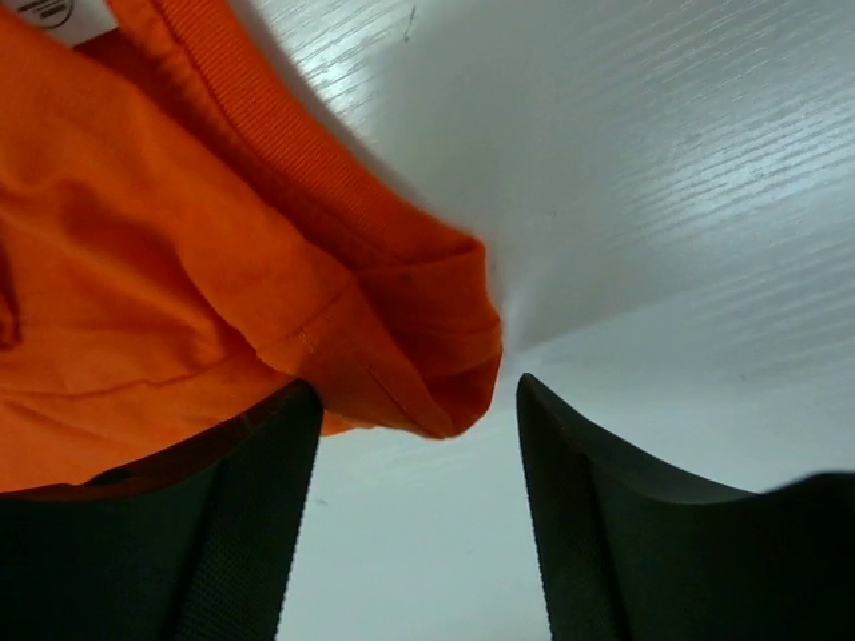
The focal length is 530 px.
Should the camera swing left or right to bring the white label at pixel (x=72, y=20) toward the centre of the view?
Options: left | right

left

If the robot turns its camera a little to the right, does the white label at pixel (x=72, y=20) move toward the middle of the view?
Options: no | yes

no

